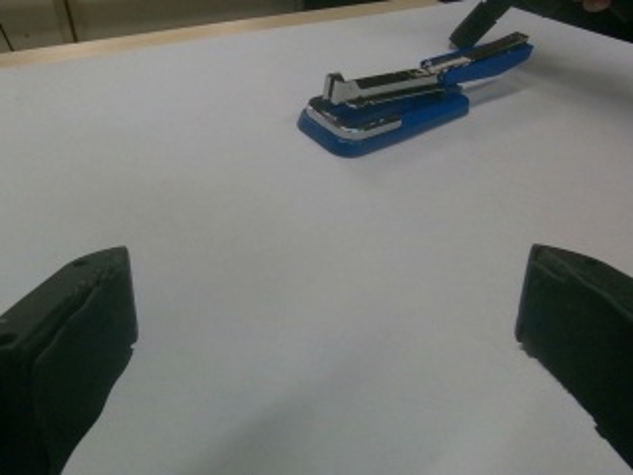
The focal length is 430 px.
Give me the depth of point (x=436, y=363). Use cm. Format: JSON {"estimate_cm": 17.3}
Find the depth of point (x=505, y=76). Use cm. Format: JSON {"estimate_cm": 40.7}
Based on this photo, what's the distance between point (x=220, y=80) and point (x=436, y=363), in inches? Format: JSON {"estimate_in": 10.7}
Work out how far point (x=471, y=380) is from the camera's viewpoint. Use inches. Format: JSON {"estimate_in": 6.7}
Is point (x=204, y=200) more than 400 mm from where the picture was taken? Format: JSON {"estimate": false}
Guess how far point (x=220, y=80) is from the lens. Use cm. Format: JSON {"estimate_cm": 33.9}
